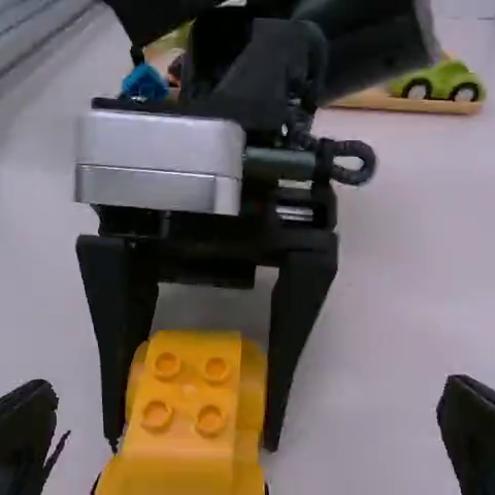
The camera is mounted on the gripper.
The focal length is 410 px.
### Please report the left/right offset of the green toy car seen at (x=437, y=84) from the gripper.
Right by 19.2 centimeters.

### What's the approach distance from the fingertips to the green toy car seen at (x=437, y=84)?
37.5 centimeters.

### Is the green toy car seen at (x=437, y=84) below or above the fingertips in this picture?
Above.

